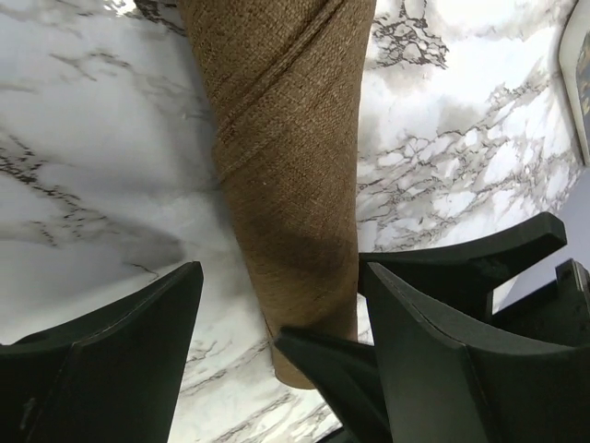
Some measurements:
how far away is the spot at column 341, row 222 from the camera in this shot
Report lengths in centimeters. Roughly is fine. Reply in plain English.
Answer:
Looks like 15 cm.
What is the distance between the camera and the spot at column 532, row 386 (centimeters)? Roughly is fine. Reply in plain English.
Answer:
Maybe 5 cm.
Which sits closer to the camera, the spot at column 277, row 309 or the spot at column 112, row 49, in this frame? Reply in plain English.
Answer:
The spot at column 112, row 49 is closer to the camera.
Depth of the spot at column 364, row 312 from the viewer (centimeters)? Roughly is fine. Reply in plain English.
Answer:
It's 30 cm away.
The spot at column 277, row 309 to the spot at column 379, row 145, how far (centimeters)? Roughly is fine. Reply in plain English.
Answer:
I'd say 11 cm.
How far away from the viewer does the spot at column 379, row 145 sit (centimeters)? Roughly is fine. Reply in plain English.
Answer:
It's about 20 cm away.
